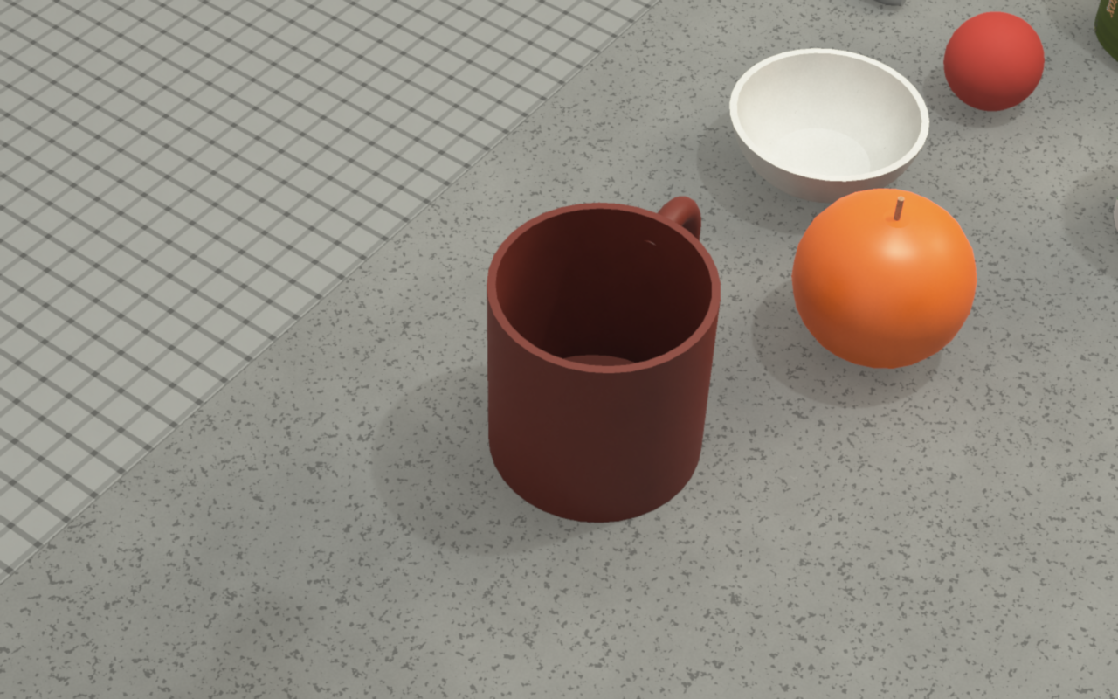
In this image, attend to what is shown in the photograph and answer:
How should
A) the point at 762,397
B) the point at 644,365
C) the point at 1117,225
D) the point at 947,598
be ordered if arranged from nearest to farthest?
the point at 644,365
the point at 947,598
the point at 762,397
the point at 1117,225

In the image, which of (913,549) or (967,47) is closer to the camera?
(913,549)

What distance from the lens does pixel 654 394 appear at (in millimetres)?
617

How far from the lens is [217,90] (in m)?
1.85

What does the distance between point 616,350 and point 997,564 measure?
162mm

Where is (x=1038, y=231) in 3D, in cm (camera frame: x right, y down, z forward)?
(19.9, -4.9, 76.8)

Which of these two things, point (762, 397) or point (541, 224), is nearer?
point (541, 224)

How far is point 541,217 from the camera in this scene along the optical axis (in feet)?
2.13

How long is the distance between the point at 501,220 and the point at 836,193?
0.14 metres

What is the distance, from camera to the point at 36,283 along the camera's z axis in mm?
1675

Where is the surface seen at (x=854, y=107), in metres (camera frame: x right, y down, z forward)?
(0.127, -0.104, 0.799)

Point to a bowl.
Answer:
(827, 122)

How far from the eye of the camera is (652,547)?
658 millimetres

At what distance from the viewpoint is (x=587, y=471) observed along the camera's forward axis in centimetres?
64.3

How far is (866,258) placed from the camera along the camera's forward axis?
2.209 ft

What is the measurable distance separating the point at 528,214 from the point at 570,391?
0.563 feet

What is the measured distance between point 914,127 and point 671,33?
13.4 centimetres

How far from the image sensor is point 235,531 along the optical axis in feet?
2.16
